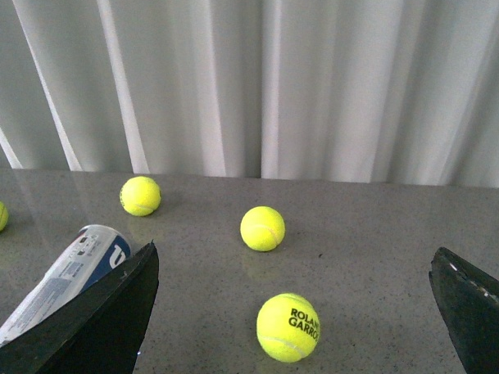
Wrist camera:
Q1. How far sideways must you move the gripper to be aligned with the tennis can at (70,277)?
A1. 22.6 centimetres left

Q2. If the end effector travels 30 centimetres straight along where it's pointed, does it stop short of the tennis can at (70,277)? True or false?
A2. false

